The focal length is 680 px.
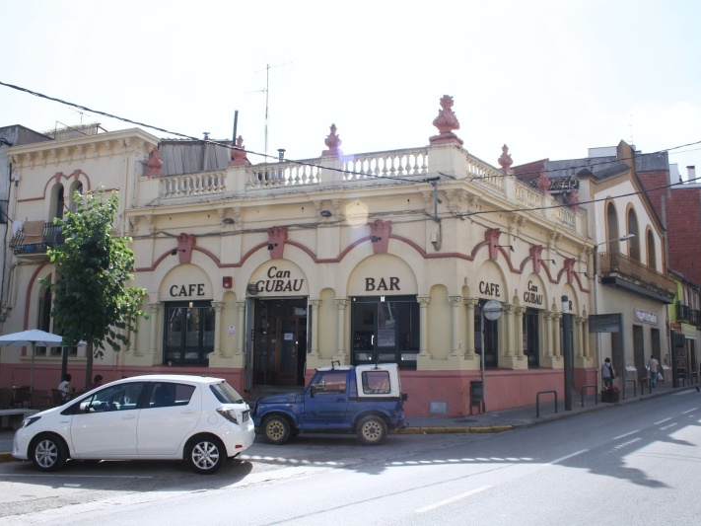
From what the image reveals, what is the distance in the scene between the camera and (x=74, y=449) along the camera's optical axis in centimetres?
1143

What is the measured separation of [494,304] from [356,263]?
4.27 meters

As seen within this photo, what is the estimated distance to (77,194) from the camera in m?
17.9

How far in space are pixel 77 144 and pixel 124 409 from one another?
16.0 m

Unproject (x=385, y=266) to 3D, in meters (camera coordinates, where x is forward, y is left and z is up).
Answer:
(20.13, -1.02, -0.12)

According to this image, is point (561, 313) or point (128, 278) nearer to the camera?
point (128, 278)

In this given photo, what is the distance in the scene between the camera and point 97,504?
9167mm

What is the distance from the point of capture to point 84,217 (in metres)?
17.4

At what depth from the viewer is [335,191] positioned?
2021 centimetres

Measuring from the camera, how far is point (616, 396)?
80.3 ft

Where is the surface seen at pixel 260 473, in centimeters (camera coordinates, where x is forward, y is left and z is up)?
(1167, 153, -357)

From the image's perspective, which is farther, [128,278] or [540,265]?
[540,265]

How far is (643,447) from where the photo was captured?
13188 millimetres

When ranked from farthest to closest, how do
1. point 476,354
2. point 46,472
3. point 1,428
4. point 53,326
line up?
1. point 53,326
2. point 476,354
3. point 1,428
4. point 46,472

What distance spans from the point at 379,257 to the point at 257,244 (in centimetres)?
410

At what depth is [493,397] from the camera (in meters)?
20.3

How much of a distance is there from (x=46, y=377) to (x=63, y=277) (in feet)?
26.7

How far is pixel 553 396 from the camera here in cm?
2490

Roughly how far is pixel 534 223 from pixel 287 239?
9.07m

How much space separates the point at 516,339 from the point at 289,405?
1027 centimetres

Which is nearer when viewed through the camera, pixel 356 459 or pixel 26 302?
pixel 356 459

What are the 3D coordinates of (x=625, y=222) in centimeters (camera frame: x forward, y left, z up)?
(3471, -1405, 206)

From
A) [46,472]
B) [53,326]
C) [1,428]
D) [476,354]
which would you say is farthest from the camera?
[53,326]
